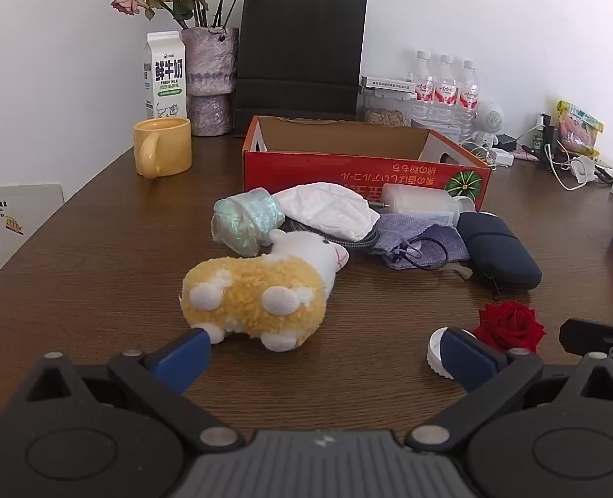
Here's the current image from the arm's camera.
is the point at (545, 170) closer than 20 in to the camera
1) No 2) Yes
1
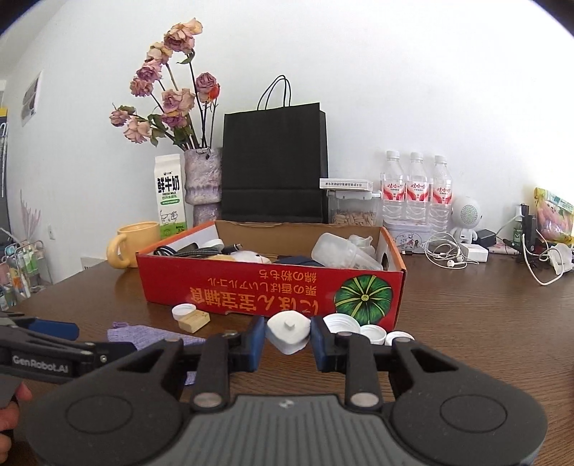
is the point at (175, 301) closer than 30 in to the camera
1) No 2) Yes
2
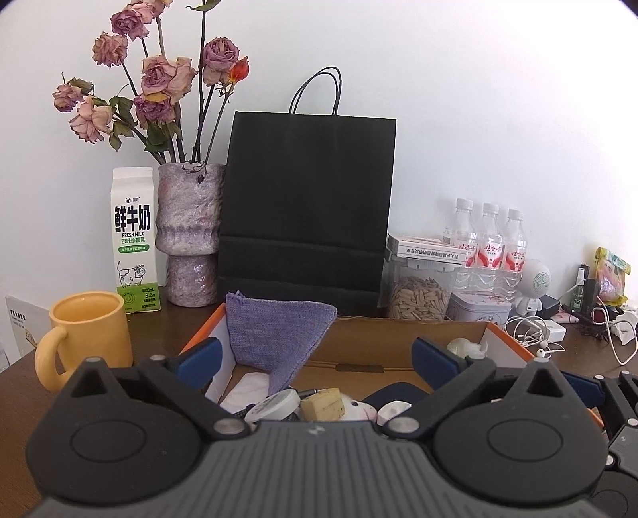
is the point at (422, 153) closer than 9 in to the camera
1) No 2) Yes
1
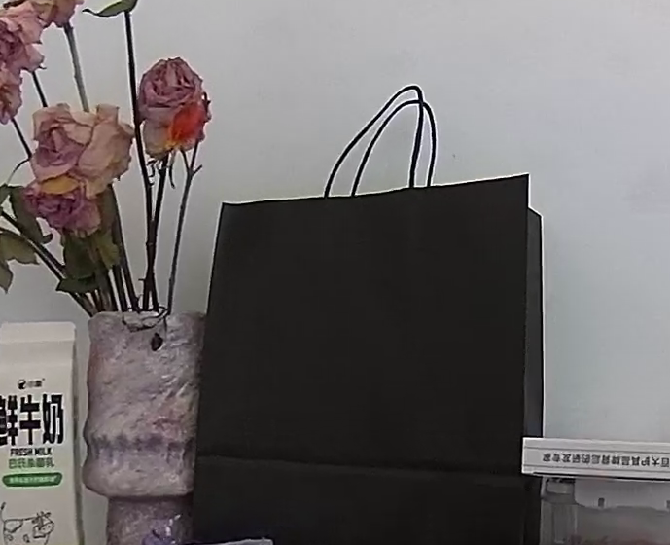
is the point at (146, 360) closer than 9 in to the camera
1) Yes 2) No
2
